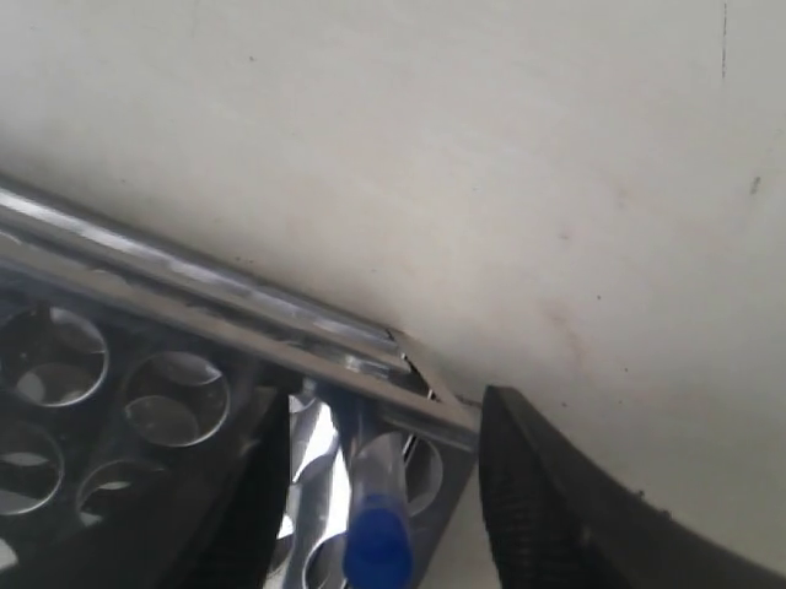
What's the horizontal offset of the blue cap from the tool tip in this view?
0.2 cm left

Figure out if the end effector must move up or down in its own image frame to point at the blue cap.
down

